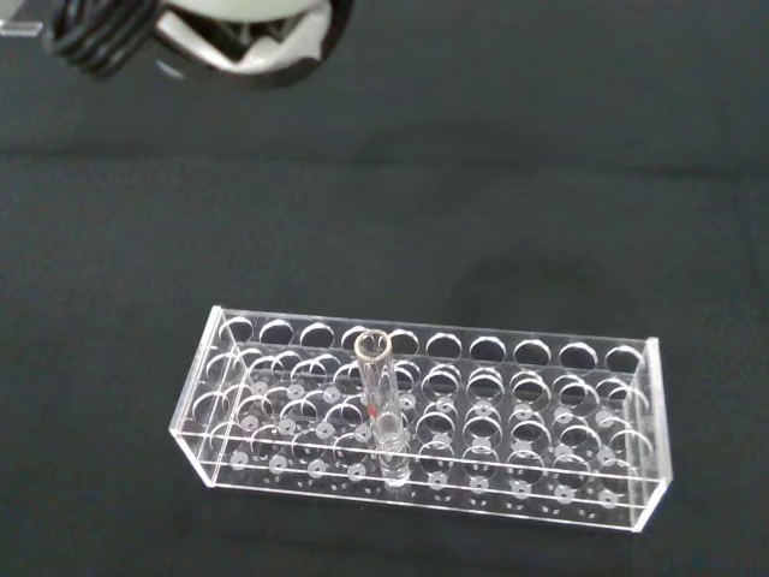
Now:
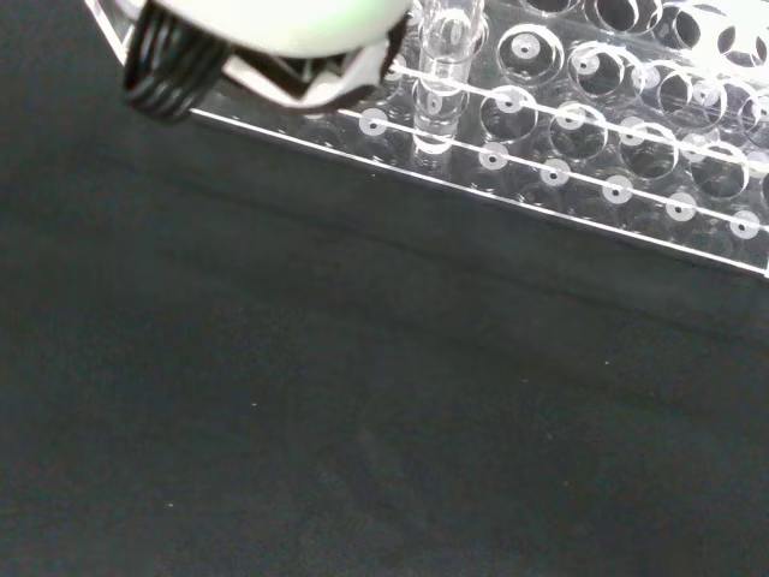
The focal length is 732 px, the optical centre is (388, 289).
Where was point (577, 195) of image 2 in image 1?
[496, 500]
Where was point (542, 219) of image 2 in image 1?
[478, 518]
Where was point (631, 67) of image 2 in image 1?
[501, 420]
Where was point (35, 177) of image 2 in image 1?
[143, 553]
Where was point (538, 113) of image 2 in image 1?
[455, 453]
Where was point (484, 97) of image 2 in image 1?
[420, 450]
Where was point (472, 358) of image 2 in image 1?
out of view
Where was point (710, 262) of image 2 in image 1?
[593, 529]
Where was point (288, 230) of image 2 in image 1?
[312, 558]
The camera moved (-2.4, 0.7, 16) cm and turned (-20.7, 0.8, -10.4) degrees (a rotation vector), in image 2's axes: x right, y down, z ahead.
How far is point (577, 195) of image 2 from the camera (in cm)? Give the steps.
In image 1: (496, 500)
Lens distortion: small
Without the rotation = (496, 500) rotated by (20.7, -0.8, 10.4) degrees = (467, 245)
Parallax in x = 467 - 577 = -110 px
Pixels from centre = 467 - 388 = 79 px
Depth = (focal length * move right - pixels from centre * move ahead) / parallax = (732 * (-2.4) - 79 * 16) / (-110) = (-1756.8 - 1264) / (-110) = -3020.8 / (-110) = 27.5 cm
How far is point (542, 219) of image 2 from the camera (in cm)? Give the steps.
In image 1: (478, 518)
Lens distortion: small
Without the rotation = (478, 518) rotated by (20.7, -0.8, 10.4) degrees = (446, 259)
Parallax in x = 446 - 542 = -96 px
Pixels from centre = 446 - 388 = 58 px
Depth = (focal length * move right - pixels from centre * move ahead) / parallax = (732 * (-2.4) - 58 * 16) / (-96) = (-1756.8 - 928) / (-96) = -2684.8 / (-96) = 28.0 cm
